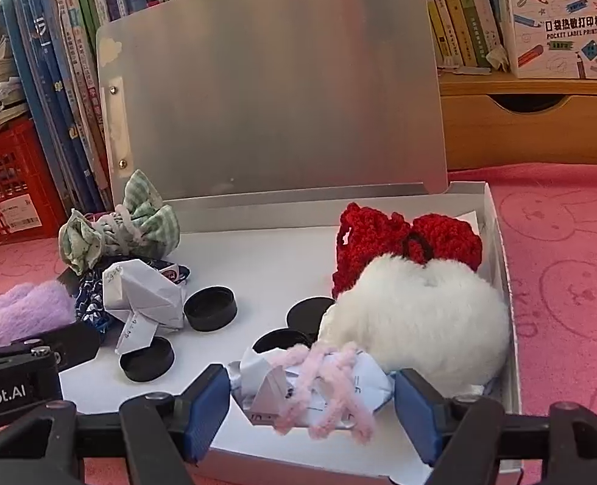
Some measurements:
<question>In this picture, how far from the camera is the spot at pixel (532, 98)?</question>
<answer>The spot at pixel (532, 98) sits about 0.345 metres away.</answer>
<question>Depth to the spot at pixel (406, 244), please.</question>
<answer>Somewhere near 0.246 metres.</answer>
<question>Which object lies further away from the lens, the spot at pixel (382, 100) or the spot at pixel (151, 375)?</question>
<answer>My answer is the spot at pixel (382, 100).</answer>
<question>camera to the spot at pixel (525, 84) distance pls</question>
<answer>About 0.337 metres from the camera.</answer>
